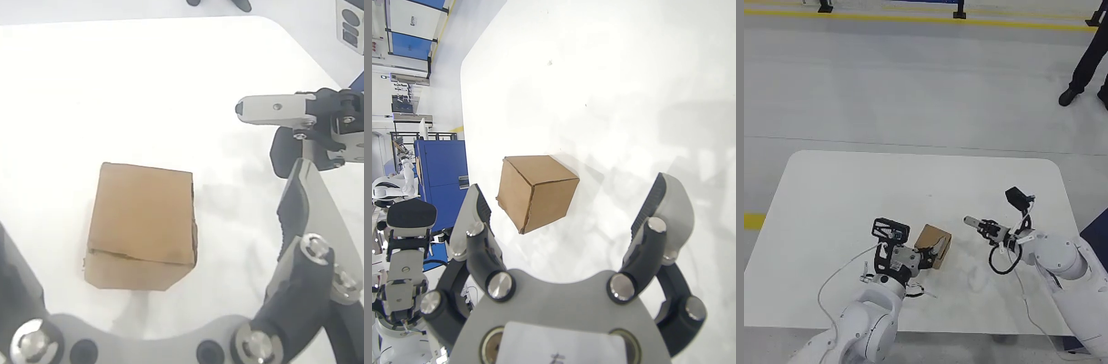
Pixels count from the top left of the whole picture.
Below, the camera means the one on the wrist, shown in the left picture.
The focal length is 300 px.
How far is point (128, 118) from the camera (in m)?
0.402
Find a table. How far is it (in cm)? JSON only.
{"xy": [14, 100], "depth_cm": 38.3}
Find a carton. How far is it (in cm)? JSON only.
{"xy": [140, 223], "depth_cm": 23.0}
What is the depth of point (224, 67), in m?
0.511
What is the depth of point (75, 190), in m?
0.327
